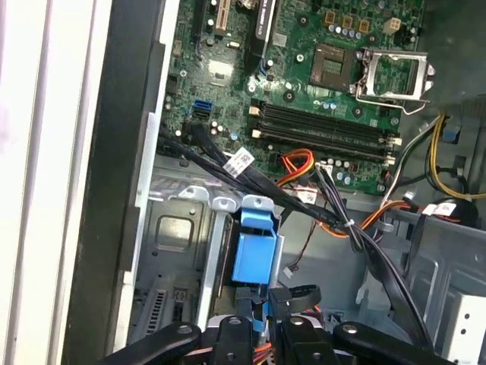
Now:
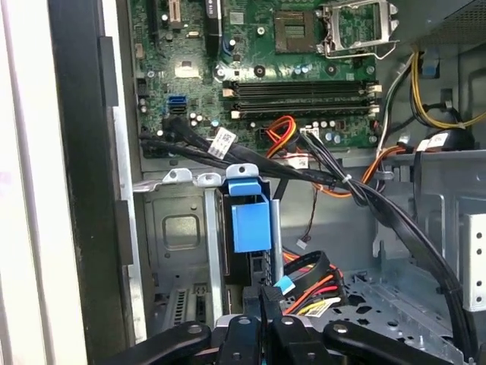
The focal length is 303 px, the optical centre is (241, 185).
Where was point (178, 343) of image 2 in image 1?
on the gripper
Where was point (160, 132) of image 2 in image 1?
[178, 133]
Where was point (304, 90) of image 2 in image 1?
[328, 125]
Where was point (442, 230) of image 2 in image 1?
[429, 295]
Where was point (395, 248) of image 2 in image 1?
[378, 299]
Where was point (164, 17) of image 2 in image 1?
[210, 22]
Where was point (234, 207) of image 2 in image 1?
[242, 235]
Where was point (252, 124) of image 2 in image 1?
[270, 146]
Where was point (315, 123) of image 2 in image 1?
[330, 160]
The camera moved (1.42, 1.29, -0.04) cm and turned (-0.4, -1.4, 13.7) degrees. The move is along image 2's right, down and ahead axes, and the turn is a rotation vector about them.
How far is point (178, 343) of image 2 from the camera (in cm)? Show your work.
In image 1: it moves with the camera, so can't triangulate
Depth ~ 9.5 cm
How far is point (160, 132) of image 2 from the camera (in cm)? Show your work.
In image 1: (178, 133)
Lens distortion: small
With the camera's turn undone = (178, 133) rotated by (0.4, 1.4, -13.7) degrees = (175, 147)
Parallax in x = 175 - 160 = 15 px
Pixels from centre = 175 - 241 = -66 px
Depth = (focal length * move right - pixels from centre * move ahead) / parallax = (303 * 1.42 - (-66) * (-0.04)) / 15 = (430.26 - 2.64) / 15 = 427.62 / 15 = 28.5 cm
